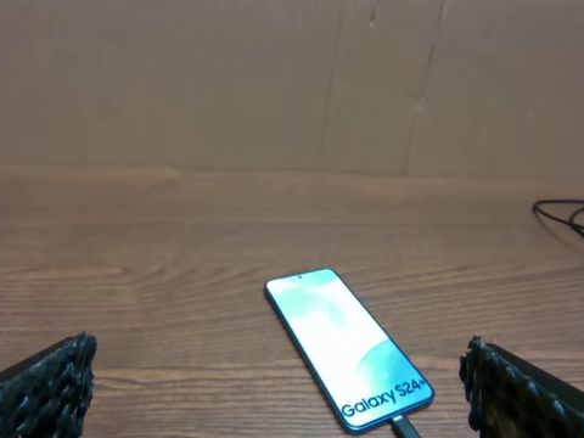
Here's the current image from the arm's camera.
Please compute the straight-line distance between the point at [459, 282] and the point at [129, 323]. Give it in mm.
322 millimetres
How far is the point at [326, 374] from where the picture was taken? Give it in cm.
28.8 centimetres
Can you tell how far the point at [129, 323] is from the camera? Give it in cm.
32.1 centimetres
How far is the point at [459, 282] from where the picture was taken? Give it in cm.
41.3 centimetres
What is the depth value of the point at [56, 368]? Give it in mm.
79 millimetres
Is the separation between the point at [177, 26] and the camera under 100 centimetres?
Yes
